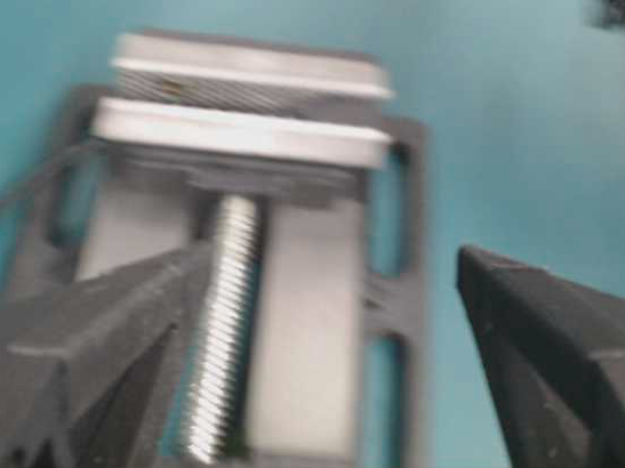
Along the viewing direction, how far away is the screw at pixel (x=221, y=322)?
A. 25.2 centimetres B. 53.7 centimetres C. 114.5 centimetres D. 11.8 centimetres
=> A
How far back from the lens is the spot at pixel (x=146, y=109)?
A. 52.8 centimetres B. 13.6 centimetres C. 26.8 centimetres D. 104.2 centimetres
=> C
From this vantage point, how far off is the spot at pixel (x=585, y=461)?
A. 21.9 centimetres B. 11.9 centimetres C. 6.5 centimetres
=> B
